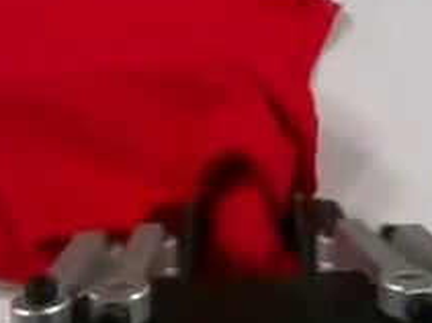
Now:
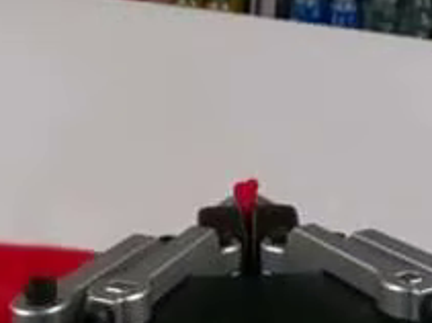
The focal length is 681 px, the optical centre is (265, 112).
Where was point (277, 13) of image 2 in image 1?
out of view
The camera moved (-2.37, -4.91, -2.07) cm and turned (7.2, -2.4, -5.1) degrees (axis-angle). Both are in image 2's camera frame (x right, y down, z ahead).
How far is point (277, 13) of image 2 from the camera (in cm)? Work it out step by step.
Match in image 1: out of view, so can't triangulate
Estimated depth ≈ 137.4 cm
